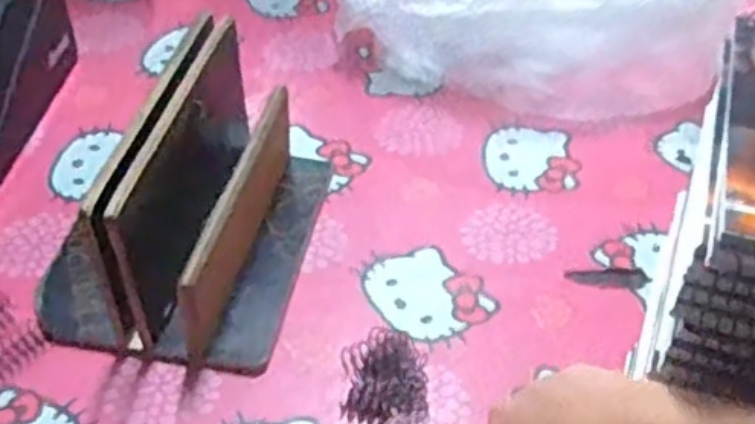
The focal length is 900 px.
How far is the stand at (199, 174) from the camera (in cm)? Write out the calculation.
Endpoints: (229, 17), (113, 353)
Physical size ≈ 22.2 cm
Apparent size = √((229 - 113)² + (353 - 17)²) = 355 px
Depth = focal length × physical size / apparent size = 900 × 22.2 / 355 = 56.3 cm
